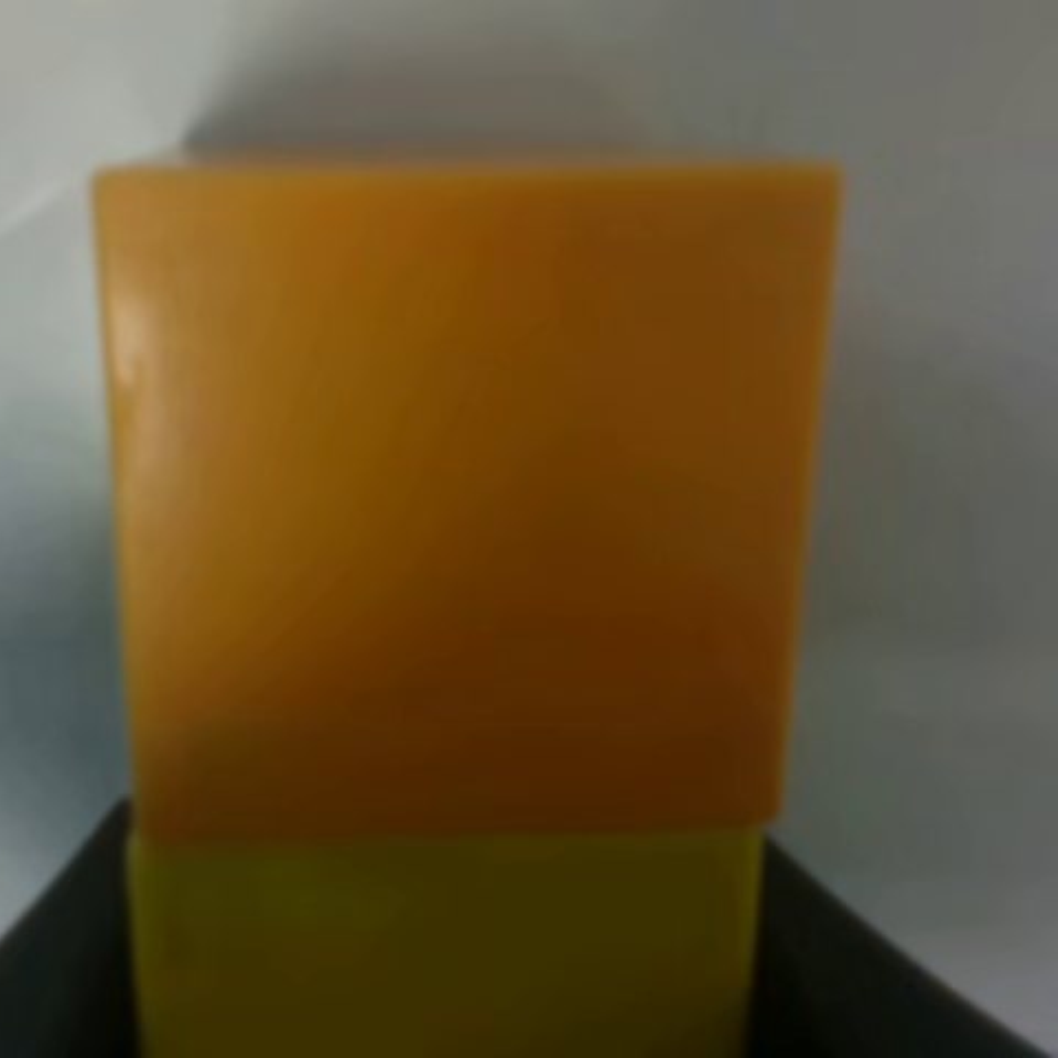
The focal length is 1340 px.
A grasp on the orange cube at pixel (461,497) requires a jaw opening of about 1.9 inches.
Seen from the camera, the orange cube at pixel (461,497) lies at a depth of 3.7 inches.
From the look of it, the yellow cube at pixel (441,946) is 4.1 inches from the camera.
The segment joining the orange cube at pixel (461,497) and the yellow cube at pixel (441,946) has a length of 1.4 inches.
